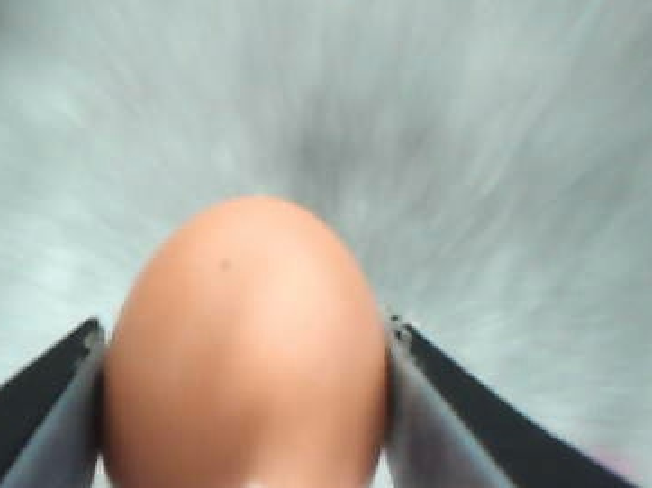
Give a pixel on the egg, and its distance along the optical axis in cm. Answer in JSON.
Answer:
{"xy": [244, 375], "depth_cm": 10.5}

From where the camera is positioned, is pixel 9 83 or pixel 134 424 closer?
pixel 134 424

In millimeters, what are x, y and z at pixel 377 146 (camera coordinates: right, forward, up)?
(12, 183, 22)

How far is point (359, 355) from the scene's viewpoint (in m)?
0.116

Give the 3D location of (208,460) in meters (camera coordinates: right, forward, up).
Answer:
(-0.015, 0.104, -0.027)

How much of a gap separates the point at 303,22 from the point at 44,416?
0.114 meters

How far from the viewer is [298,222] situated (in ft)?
0.406

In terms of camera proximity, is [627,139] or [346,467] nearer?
[346,467]

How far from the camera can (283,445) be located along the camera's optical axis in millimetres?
105

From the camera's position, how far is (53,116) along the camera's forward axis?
183 millimetres

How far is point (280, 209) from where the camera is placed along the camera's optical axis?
0.411 ft

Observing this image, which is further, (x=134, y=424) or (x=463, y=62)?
(x=463, y=62)

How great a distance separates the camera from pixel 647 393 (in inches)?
7.33

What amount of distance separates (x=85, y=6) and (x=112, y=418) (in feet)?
0.352

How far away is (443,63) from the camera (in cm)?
18.1

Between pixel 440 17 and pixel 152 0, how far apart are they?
6.5cm

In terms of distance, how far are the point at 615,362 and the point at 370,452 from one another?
0.290ft

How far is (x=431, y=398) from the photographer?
0.108m
